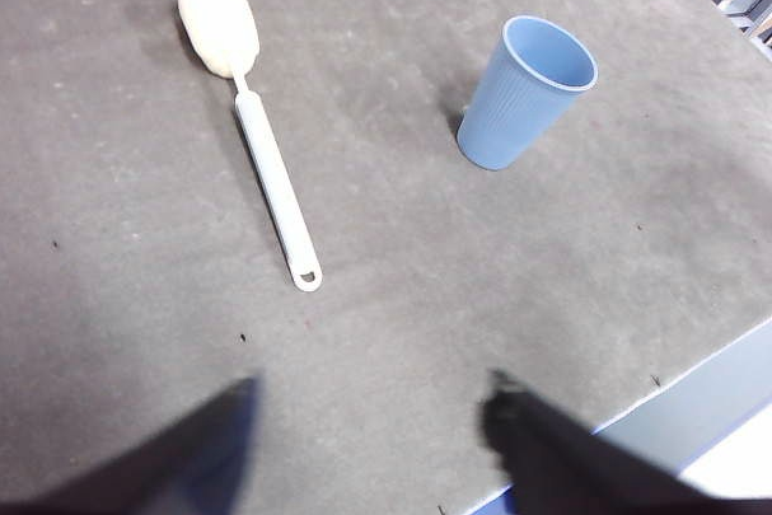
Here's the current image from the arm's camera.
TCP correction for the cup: 10 centimetres right, 4 centimetres up
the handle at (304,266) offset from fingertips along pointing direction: 25 centimetres
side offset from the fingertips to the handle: 5 centimetres left
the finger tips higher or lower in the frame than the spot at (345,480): higher
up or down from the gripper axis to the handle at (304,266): down
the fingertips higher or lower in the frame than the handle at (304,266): lower
